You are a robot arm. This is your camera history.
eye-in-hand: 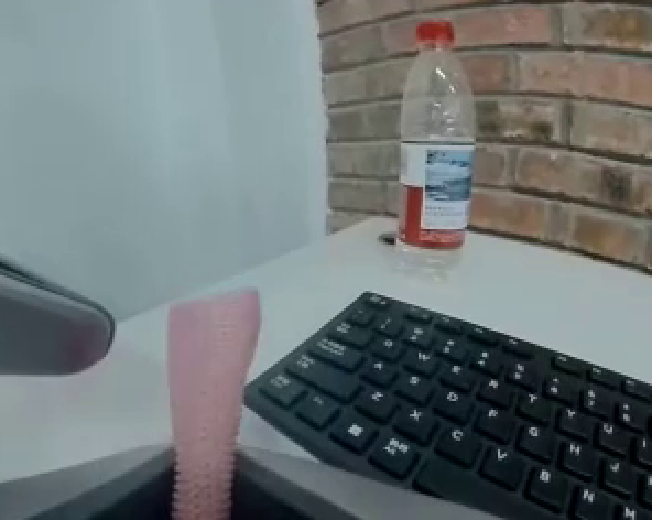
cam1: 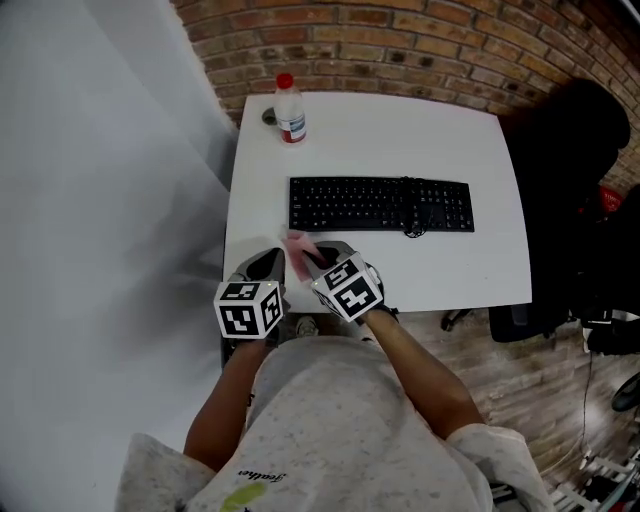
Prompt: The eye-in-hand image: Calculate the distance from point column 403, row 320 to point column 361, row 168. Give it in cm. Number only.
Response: 40.3

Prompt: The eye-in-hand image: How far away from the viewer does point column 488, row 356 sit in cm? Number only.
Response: 17.8

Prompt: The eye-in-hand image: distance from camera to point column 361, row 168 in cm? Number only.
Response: 57.0

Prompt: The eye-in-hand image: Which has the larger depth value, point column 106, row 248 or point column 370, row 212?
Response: point column 370, row 212

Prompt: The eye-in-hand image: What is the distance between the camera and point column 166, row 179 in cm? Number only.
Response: 40.9

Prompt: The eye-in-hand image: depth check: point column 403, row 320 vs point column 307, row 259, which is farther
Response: point column 307, row 259

